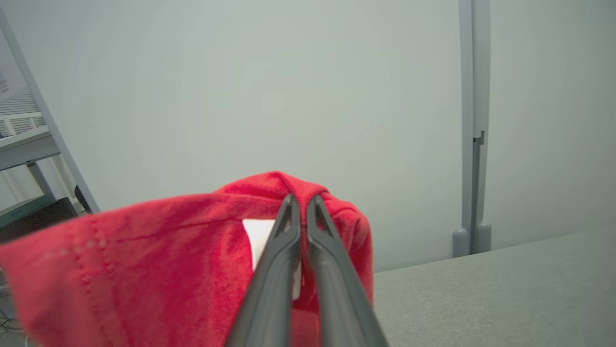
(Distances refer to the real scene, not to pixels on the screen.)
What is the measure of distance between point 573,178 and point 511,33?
42.9cm

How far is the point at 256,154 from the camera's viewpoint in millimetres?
563

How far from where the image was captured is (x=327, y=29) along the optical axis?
0.49m

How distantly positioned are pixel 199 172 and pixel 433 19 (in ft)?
2.04

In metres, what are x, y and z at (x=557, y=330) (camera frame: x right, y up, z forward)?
(0.281, -0.165, 0.248)

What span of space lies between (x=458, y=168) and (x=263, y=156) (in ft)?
1.60

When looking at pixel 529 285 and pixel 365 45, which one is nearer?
pixel 529 285

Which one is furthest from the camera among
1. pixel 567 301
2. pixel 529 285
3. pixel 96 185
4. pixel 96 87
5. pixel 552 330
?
pixel 96 185

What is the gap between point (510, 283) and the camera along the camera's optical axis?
1.084 ft

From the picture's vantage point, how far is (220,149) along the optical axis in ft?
1.82

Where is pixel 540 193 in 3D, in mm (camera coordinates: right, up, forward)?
(633, -25, 622)

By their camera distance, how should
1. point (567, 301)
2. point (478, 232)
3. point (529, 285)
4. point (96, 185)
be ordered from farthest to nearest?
point (478, 232) → point (96, 185) → point (529, 285) → point (567, 301)

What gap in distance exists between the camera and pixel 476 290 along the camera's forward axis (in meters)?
0.33

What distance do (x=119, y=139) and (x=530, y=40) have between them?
0.96m

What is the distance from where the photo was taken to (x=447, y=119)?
0.56 metres

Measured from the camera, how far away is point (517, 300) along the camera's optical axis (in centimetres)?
29.9

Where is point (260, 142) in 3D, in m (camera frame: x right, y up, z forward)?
(-0.111, 0.098, 0.555)

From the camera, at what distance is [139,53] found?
1.582 ft

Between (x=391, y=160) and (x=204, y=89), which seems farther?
(x=391, y=160)

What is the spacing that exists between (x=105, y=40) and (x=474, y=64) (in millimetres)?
795

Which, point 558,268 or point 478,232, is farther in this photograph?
point 478,232

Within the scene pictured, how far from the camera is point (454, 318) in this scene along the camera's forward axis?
11.71 inches

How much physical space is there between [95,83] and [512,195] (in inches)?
41.42
